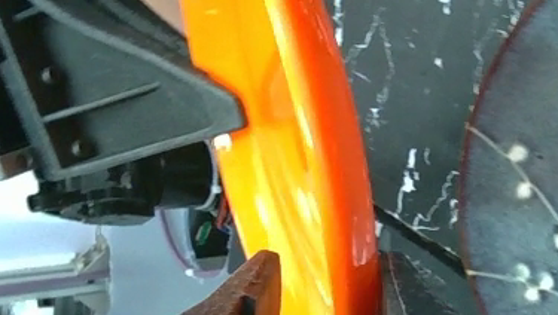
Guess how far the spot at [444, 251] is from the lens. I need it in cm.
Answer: 35.7 cm
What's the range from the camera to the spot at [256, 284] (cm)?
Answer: 12.0 cm
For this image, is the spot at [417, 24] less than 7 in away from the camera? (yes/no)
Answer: no
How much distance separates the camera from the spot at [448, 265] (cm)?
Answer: 35.5 cm
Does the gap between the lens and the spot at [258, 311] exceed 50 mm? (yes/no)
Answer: yes
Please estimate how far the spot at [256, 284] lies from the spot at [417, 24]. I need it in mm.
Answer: 286 mm
